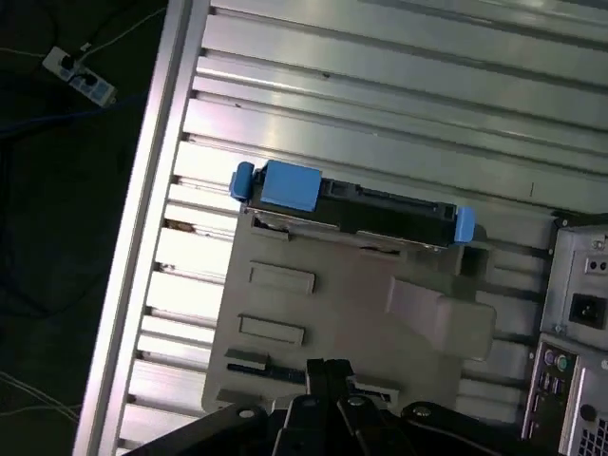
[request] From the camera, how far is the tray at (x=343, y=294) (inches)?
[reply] 12.9 inches
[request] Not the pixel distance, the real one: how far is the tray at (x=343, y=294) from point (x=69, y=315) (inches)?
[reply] 45.2 inches
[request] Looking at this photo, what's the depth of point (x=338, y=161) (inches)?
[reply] 13.4 inches
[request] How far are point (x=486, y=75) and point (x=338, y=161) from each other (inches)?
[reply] 6.2 inches
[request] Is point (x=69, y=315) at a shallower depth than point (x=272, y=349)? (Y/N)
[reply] N
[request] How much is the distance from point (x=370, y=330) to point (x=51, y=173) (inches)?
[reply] 47.9 inches
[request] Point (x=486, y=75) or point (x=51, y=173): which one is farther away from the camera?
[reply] Point (x=51, y=173)
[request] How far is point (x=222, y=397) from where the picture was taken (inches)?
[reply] 12.3 inches
